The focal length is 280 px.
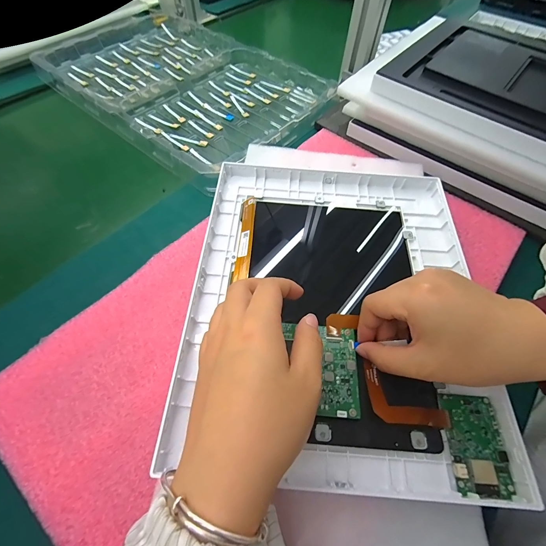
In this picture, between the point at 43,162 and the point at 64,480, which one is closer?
the point at 64,480

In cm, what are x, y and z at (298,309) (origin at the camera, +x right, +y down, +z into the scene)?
(12.3, 17.8, 136.4)

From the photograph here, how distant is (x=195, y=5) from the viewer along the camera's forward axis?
2.070 ft

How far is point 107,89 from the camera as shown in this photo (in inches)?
19.52

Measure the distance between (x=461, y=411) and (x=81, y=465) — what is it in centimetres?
28.7

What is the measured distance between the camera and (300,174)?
0.336 meters

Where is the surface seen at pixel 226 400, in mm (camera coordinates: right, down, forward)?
(-23, 64, 140)

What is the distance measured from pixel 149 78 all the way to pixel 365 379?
1.962 ft

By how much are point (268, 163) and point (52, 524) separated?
38.2cm

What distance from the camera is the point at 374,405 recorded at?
0.683ft

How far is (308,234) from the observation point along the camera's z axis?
0.959 metres

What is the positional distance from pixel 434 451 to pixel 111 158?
0.927 m

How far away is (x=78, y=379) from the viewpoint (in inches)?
9.19

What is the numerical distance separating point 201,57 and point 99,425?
2.110 feet

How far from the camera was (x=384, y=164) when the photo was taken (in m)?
0.364

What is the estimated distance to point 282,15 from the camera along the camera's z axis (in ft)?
2.684

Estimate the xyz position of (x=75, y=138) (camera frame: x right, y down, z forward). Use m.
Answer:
(-0.491, -0.332, 0.706)

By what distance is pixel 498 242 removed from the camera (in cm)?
32.3

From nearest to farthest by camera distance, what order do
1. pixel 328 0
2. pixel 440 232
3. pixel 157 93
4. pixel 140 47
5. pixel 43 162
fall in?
1. pixel 440 232
2. pixel 157 93
3. pixel 140 47
4. pixel 43 162
5. pixel 328 0

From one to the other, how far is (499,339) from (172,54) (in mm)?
697

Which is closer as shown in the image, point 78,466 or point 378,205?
point 78,466

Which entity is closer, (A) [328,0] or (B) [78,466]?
(B) [78,466]

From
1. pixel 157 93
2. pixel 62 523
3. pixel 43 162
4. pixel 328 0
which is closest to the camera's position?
pixel 62 523
